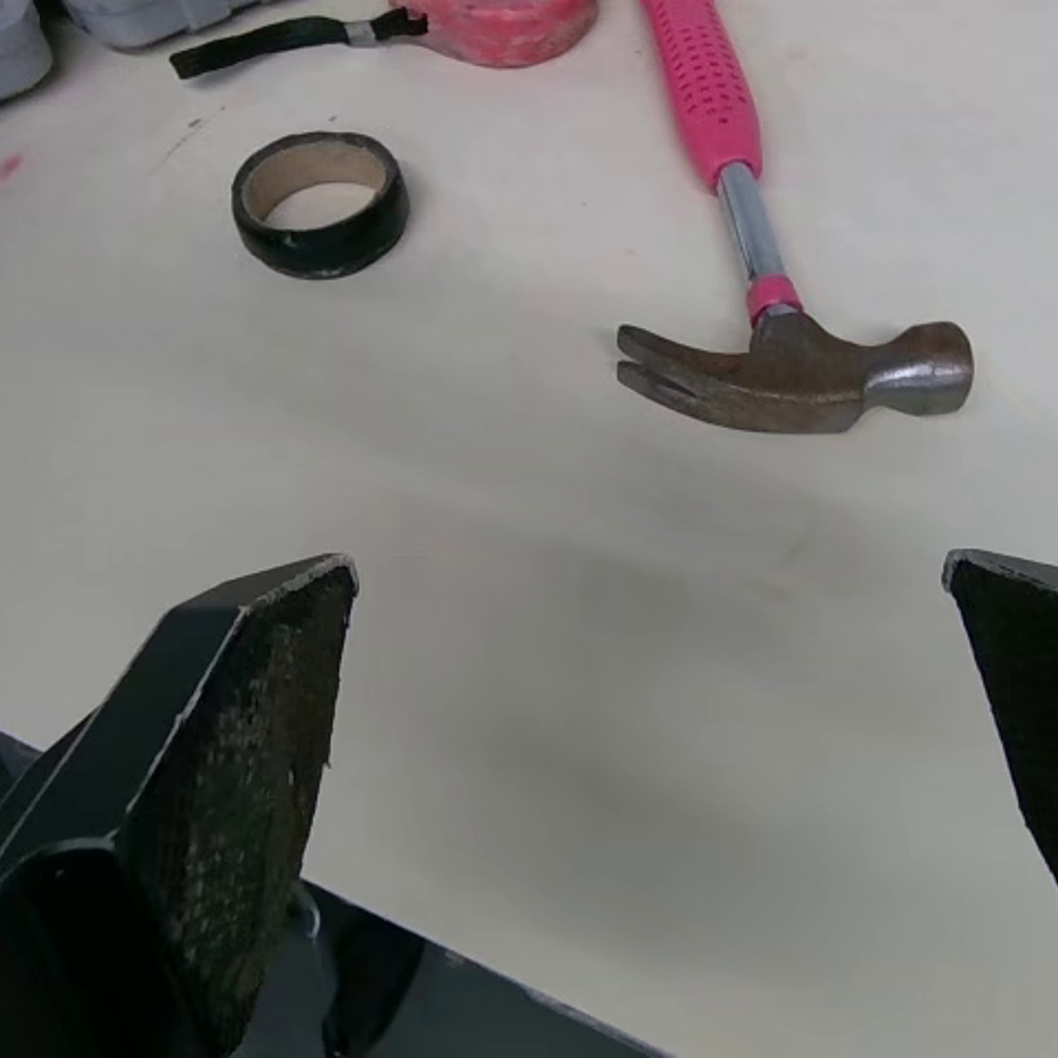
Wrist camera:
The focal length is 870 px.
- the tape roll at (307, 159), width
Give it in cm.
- 4.5 centimetres.
